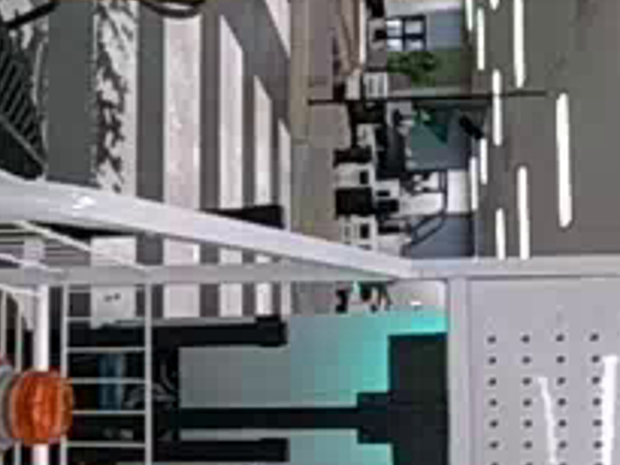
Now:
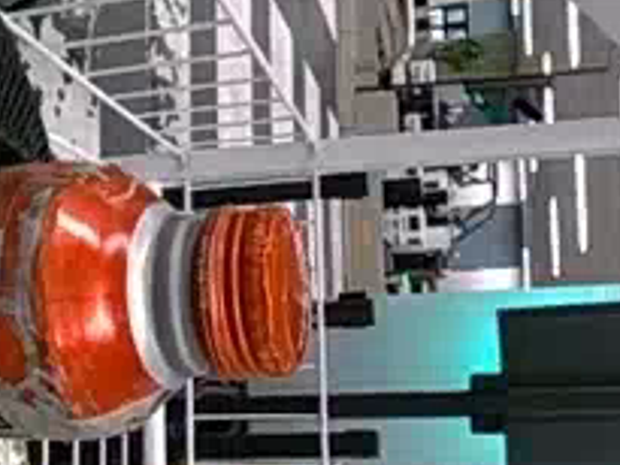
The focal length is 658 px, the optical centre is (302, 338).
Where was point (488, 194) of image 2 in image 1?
[439, 203]
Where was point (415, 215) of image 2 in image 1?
[367, 224]
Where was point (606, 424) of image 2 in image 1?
hidden
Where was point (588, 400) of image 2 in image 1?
hidden
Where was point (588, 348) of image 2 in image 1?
hidden
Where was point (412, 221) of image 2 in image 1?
[363, 230]
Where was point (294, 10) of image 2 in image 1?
[247, 23]
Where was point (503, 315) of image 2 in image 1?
[393, 339]
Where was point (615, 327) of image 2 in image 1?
hidden
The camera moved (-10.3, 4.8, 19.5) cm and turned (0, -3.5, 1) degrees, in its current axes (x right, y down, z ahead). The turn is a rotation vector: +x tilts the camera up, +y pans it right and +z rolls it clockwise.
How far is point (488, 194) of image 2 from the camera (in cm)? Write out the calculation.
Match in image 1: (439, 203)
Lens distortion: small
Corrected for the turn = (439, 203) rotated by (0, 3.5, -1) degrees = (479, 198)
Parallax in x = 479 − 488 = -9 px, too small to triangulate
Depth by eye ≈ 810.4 cm
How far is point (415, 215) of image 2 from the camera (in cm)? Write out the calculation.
Match in image 1: (367, 224)
Lens distortion: small
Corrected for the turn = (367, 224) rotated by (0, 3.5, -1) degrees = (406, 222)
Parallax in x = 406 − 415 = -9 px, too small to triangulate
Depth by eye ≈ 826.6 cm
